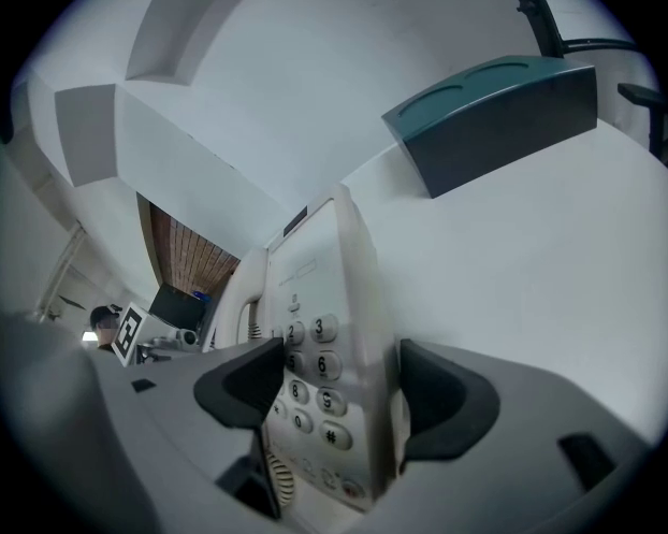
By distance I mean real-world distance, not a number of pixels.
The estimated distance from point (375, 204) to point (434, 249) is 12 cm.
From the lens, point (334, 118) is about 24 cm away.
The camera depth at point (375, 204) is 22 cm.
